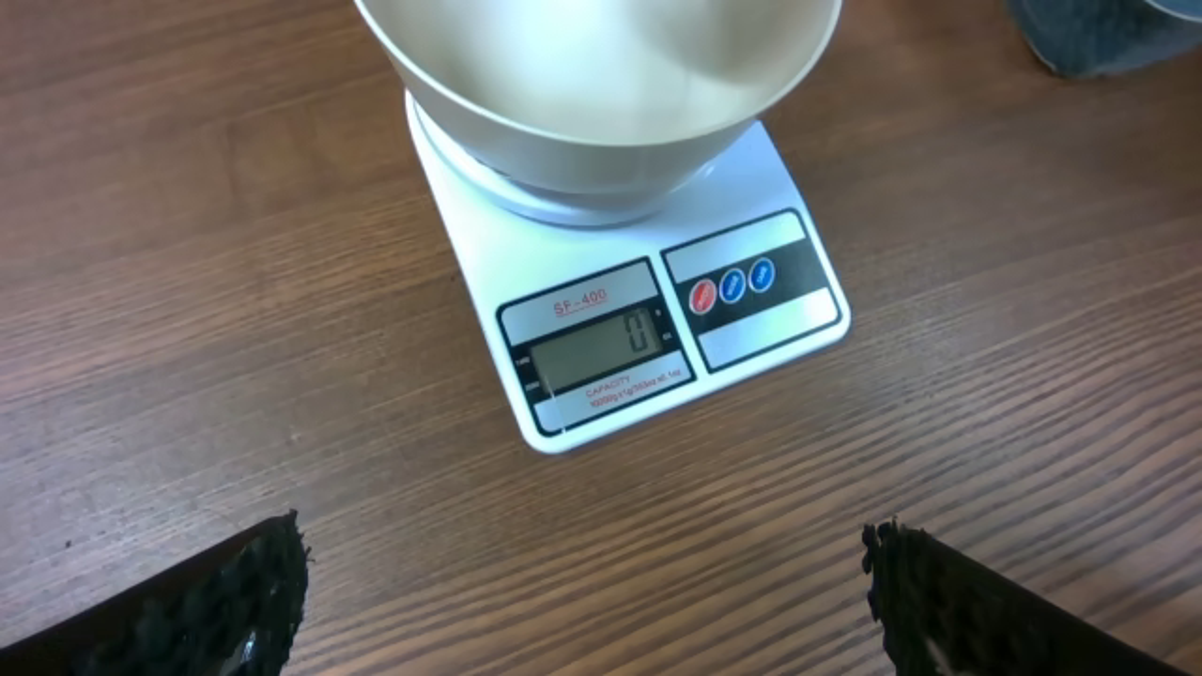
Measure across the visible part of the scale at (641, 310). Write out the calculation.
Actual span ≈ 15.1 cm
Edges: (466, 281), (780, 158)
Span in pixels = √((780 - 466)² + (281 - 158)²) = 337 px
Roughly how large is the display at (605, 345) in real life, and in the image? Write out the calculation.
Actual span ≈ 5.1 cm
Edges: (538, 371), (654, 327)
Span in pixels = √((654 - 538)² + (371 - 327)²) = 124 px
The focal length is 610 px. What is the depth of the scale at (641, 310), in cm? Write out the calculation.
Distance = focal length · actual span / span in pixels = 610 · 15.1 / 337 = 27.3 cm
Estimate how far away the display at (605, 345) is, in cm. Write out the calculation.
Distance = focal length · actual span / span in pixels = 610 · 5.1 / 124 = 25.1 cm
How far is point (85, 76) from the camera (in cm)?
27.2
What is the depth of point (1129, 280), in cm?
31.0
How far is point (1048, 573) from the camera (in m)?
0.26
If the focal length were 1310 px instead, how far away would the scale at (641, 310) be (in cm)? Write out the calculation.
Distance = focal length · actual span / span in pixels = 1310 · 15.1 / 337 = 58.7 cm
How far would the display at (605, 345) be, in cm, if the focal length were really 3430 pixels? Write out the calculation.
Distance = focal length · actual span / span in pixels = 3430 · 5.1 / 124 = 141.1 cm
